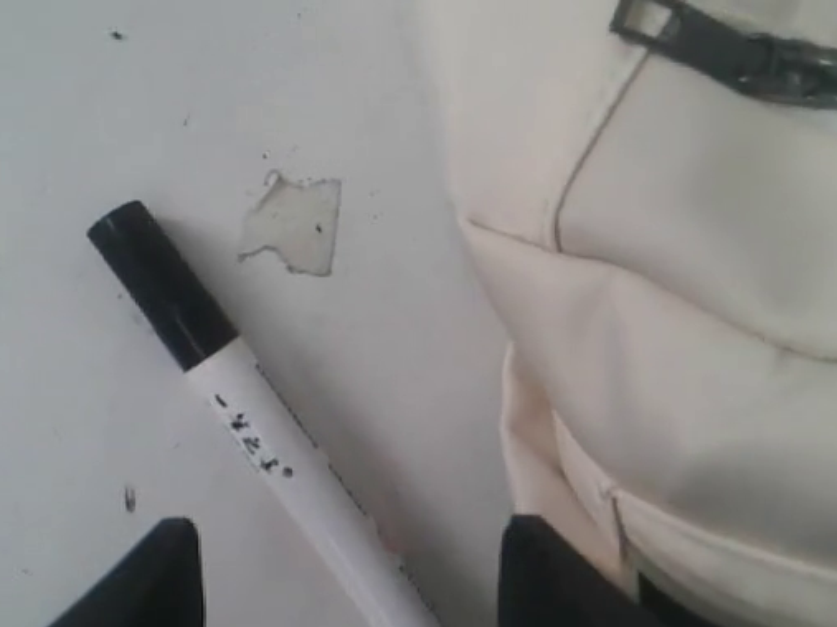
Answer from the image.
Q1. quick check: the zipper slider near column 776, row 70 left or right of the tool tip
A1. right

Q2. The zipper slider near column 776, row 70: how far above or below the gripper axis, as the wrist camera sees it in centimetres? Round it. Digits only. Count down as positive.
A2. -7

Q3. How far forward until the jaws are level with the zipper slider near column 776, row 70 in centimetres? Round it. Digits only.
A3. 3

